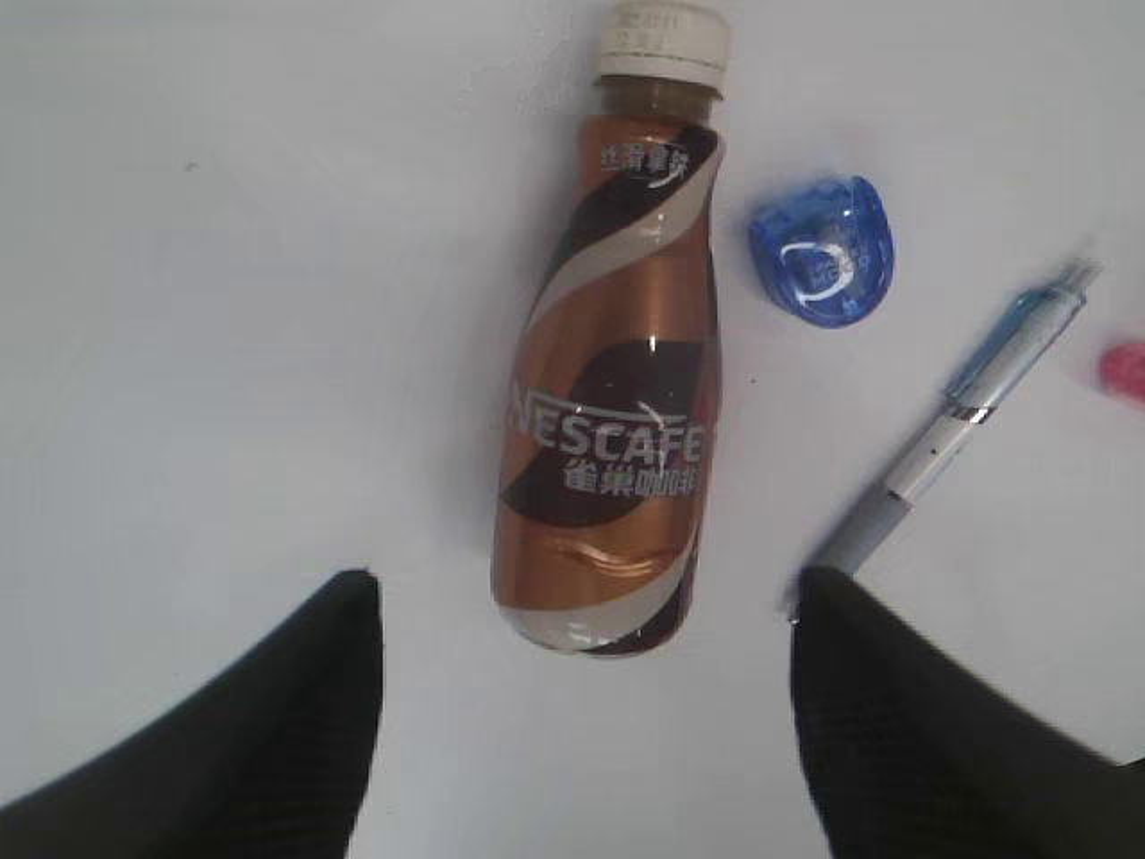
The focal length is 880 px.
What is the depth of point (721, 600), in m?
0.295
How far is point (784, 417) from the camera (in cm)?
28.0
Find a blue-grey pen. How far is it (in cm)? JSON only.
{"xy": [1043, 312], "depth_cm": 27.3}
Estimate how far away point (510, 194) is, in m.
0.250
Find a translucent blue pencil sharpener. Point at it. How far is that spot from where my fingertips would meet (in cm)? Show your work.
Where the fingertips would meet: pixel (590, 631), depth ≈ 12.0 cm
Translucent blue pencil sharpener: pixel (820, 240), depth ≈ 24.5 cm
Ahead = object depth - fingertip depth = 24.5 - 12.0 = 12.5 cm
Right of the fingertips ≈ 6.6 cm
Down from the fingertips ≈ -7.6 cm
Distance = √(ahead² + right² + down²) = √(12.5² + 6.6² + (-7.6)²) = 16.0 cm
